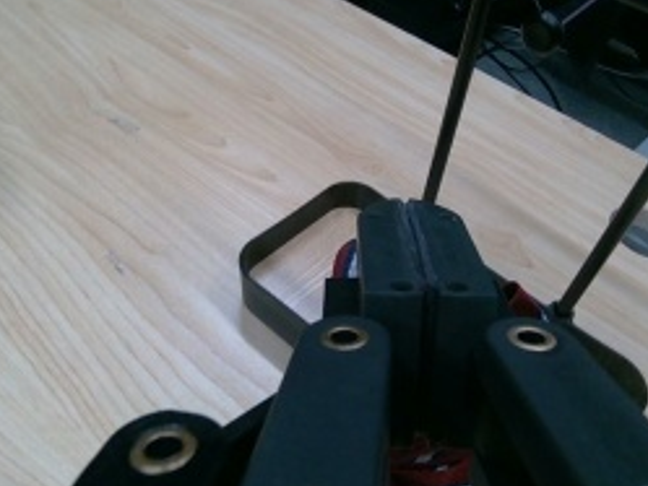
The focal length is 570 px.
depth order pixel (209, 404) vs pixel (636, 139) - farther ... pixel (636, 139)
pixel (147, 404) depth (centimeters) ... 27.1
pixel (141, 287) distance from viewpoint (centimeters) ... 31.4
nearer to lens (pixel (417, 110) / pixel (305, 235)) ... pixel (305, 235)
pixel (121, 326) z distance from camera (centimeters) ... 29.7
